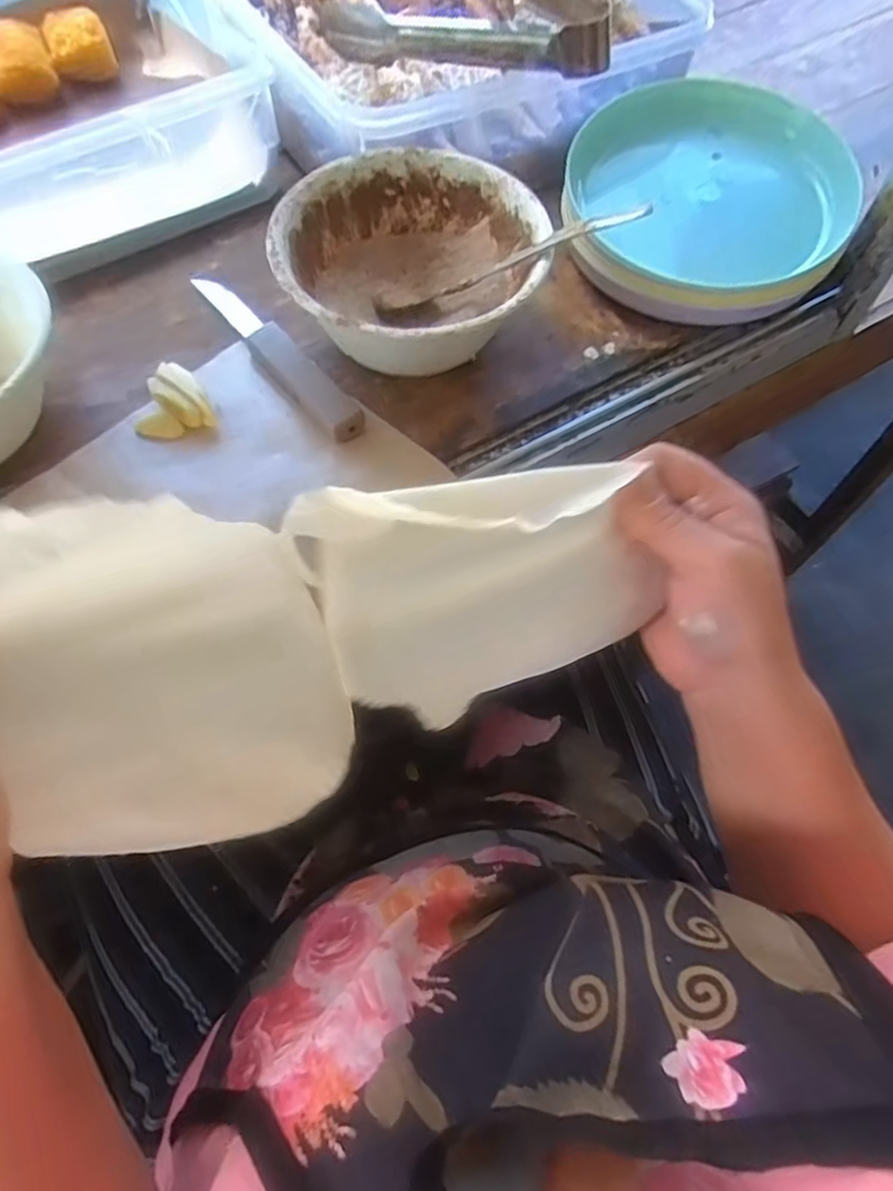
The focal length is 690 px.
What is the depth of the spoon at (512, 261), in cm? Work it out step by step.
Opposite edges: (375, 313), (653, 206)
True size parallel to the image plane ≈ 16.8 cm
Size in the image = √((653 − 375)² + (313 − 206)²) = 298 px
Depth = focal length × true size / size in the image = 690 × 16.8 / 298 = 38.9 cm
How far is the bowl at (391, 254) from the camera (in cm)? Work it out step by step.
Opposite edges: (265, 255), (552, 255)
True size parallel to the image plane ≈ 16.9 cm
Size in the image = 552 − 265 = 287 px
Depth = focal length × true size / size in the image = 690 × 16.9 / 287 = 40.6 cm
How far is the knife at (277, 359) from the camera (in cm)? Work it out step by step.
Opposite edges: (195, 277), (359, 436)
True size parallel to the image plane ≈ 13.9 cm
Size in the image = √((359 − 195)² + (436 − 277)²) = 228 px
Depth = focal length × true size / size in the image = 690 × 13.9 / 228 = 42.1 cm
